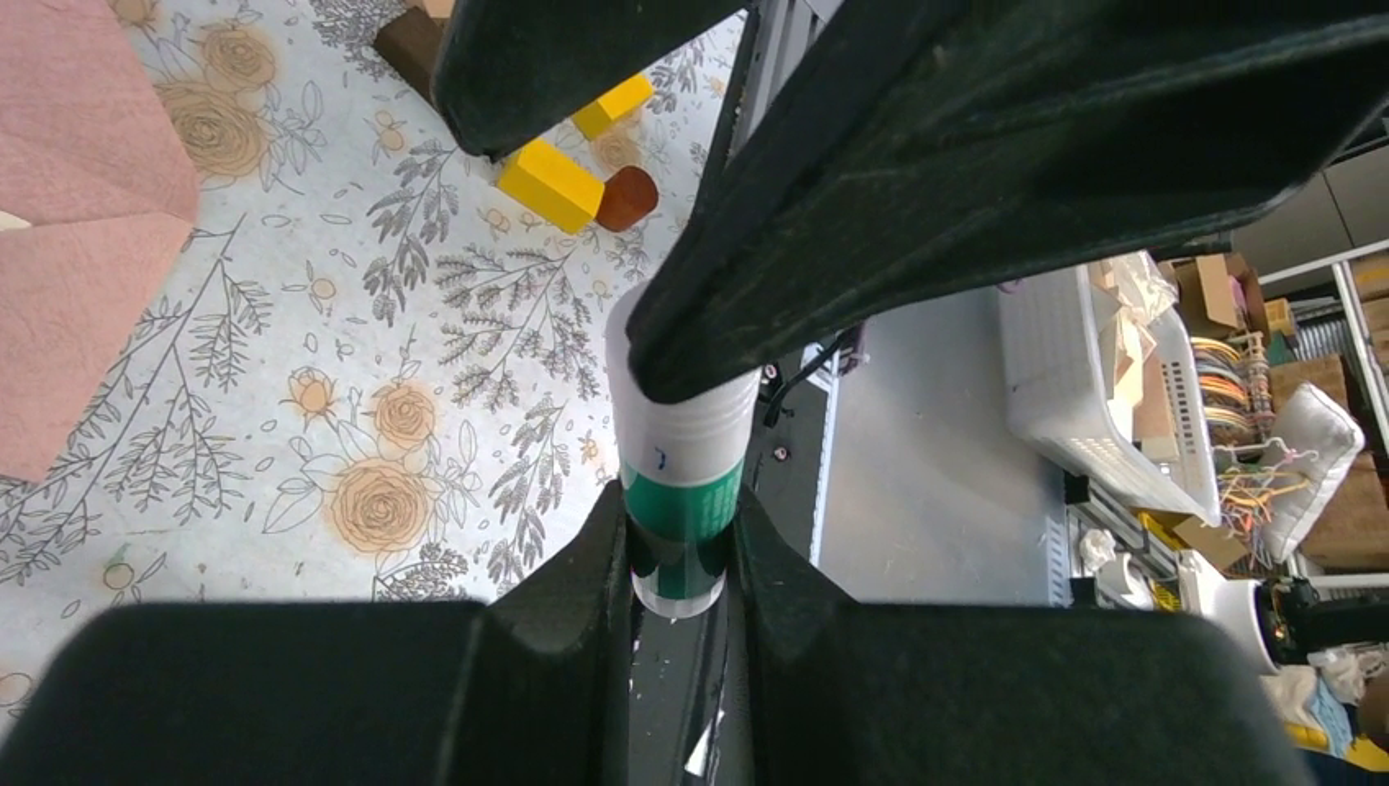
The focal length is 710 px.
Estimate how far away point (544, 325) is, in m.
0.376
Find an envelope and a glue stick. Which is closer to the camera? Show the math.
Envelope: at (99, 179), depth: about 26.0 cm
Glue stick: at (682, 441), depth: about 9.2 cm
Comparison: 9.2 < 26.0
Answer: glue stick
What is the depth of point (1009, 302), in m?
0.725
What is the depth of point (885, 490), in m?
0.538
